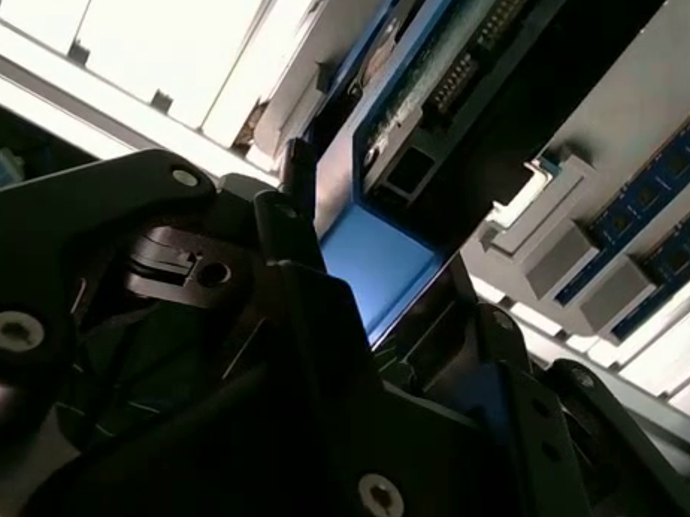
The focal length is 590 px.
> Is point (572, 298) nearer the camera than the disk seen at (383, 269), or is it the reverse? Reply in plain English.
The closer one is the disk seen at (383, 269).
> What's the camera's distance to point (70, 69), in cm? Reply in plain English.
24.8 cm or so.
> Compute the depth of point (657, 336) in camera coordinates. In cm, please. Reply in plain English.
32.8 cm or so.
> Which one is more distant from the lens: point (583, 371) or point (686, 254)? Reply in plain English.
Point (686, 254) is farther.
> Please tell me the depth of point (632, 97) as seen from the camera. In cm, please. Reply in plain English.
Close to 25.1 cm.
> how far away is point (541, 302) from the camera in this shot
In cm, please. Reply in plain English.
27.7 cm from the camera.
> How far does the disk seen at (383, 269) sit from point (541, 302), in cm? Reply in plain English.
17.8 cm
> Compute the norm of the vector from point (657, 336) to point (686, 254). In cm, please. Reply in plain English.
About 7.4 cm apart.
